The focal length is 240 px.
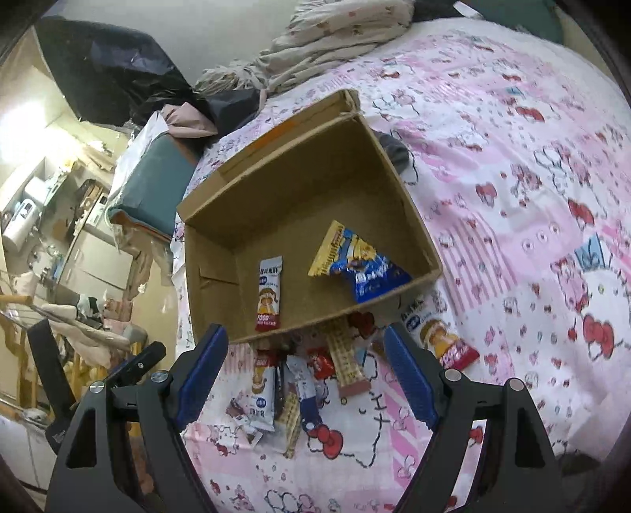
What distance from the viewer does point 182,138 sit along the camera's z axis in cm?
83.1

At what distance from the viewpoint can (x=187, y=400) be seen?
0.067m

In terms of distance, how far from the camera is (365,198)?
1.002ft

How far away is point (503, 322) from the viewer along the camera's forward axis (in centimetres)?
17.5

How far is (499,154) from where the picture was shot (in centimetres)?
22.7

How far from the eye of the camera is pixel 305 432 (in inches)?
9.41

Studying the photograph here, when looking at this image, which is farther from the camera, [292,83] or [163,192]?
[292,83]

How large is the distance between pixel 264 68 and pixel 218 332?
1.175 meters

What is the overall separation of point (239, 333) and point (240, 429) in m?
0.149

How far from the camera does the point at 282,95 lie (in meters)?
0.780

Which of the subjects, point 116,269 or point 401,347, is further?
point 116,269

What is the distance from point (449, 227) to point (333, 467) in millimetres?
307

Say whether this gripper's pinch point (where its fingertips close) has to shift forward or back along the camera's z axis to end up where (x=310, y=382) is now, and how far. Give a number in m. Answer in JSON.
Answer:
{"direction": "forward", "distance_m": 0.120}

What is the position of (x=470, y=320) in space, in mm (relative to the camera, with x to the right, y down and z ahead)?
(165, 57, 198)

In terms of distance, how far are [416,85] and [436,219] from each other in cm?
35.7

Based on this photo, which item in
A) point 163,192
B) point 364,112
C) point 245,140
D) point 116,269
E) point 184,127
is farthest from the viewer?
point 116,269

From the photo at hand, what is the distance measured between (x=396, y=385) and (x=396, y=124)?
1.307 feet

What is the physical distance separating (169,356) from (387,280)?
1.458m

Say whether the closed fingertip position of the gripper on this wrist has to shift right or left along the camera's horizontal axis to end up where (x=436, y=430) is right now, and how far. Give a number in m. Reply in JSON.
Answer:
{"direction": "right", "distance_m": 0.038}

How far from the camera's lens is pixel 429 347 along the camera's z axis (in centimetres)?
20.2

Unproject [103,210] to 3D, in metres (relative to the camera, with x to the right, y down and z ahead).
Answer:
(-2.363, -0.605, 2.058)

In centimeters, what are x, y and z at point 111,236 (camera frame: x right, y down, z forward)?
(-218.7, -30.0, 208.4)

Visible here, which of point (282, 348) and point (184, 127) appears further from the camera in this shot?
point (184, 127)

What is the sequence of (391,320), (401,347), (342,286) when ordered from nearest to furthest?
(401,347)
(391,320)
(342,286)

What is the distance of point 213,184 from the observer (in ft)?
1.406

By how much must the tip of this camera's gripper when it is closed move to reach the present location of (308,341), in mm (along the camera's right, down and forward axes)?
(2, 63, 170)

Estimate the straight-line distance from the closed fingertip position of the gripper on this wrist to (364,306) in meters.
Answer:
0.072
